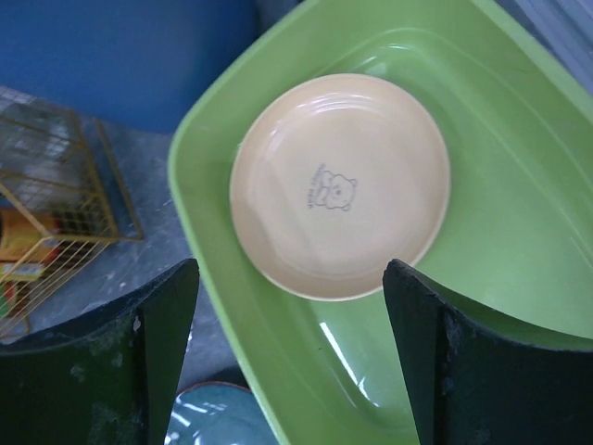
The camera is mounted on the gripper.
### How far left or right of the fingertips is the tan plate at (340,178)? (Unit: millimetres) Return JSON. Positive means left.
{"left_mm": -46}

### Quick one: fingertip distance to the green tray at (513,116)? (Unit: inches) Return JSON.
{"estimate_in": 8.9}

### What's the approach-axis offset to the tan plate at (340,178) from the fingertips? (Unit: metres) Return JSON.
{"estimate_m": 0.161}

